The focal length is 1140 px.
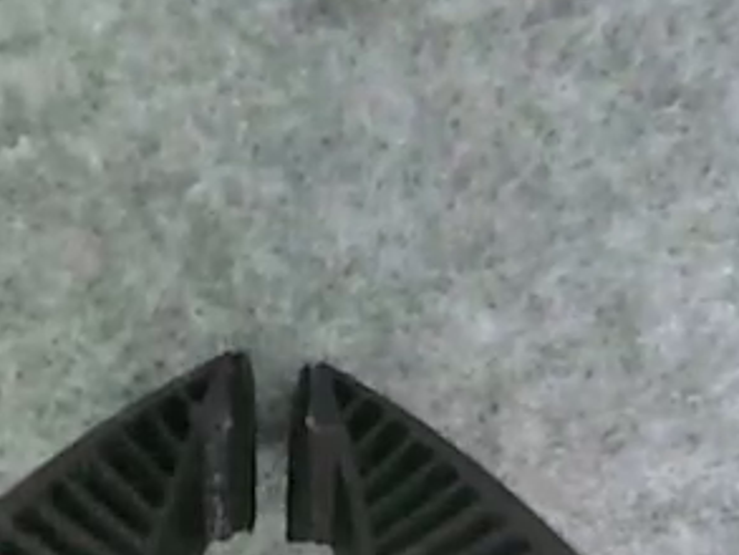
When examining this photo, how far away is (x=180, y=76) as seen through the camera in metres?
0.117

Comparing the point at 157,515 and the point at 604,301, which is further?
the point at 604,301

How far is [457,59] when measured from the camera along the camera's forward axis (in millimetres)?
121

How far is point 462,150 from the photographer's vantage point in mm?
122

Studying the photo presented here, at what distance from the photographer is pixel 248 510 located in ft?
0.376

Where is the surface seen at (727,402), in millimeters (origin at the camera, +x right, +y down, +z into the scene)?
(40, 14, 132)

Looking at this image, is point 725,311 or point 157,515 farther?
point 725,311

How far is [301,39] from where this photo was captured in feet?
0.386

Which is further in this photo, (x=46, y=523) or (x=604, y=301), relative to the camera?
(x=604, y=301)

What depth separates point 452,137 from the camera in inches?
4.81

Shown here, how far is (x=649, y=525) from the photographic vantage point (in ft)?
0.435

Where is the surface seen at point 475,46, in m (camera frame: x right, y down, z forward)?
(0.011, -0.024, 0.121)

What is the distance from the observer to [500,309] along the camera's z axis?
0.413ft

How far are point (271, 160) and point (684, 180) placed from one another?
4.6 centimetres

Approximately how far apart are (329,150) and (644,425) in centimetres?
4.7

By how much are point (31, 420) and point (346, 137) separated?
0.146ft

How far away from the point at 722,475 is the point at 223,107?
2.74 inches

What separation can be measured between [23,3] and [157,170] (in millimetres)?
22

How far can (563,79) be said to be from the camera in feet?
0.404

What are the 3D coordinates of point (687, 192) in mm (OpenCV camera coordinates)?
(35, -9, 128)
